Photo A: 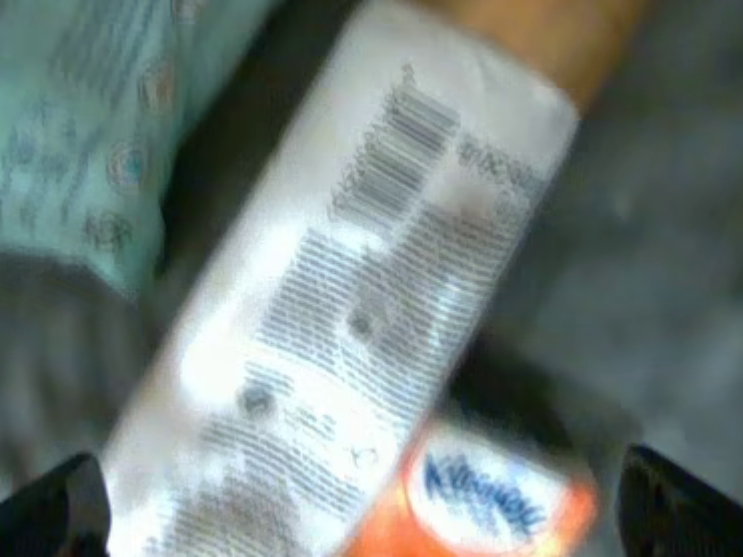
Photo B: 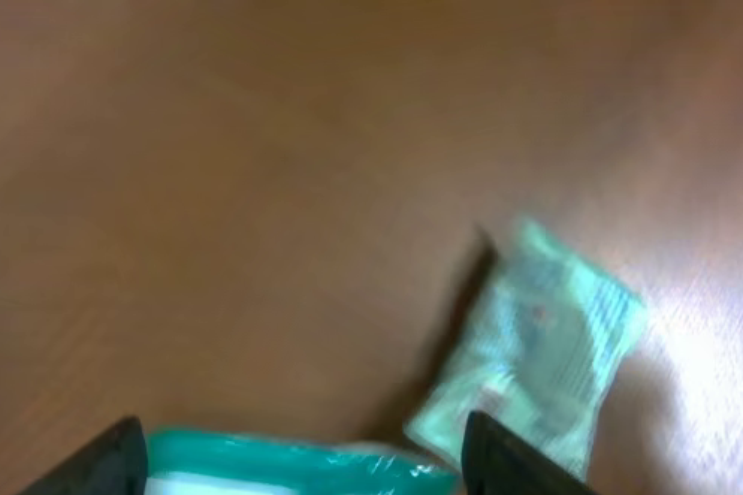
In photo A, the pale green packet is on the left.
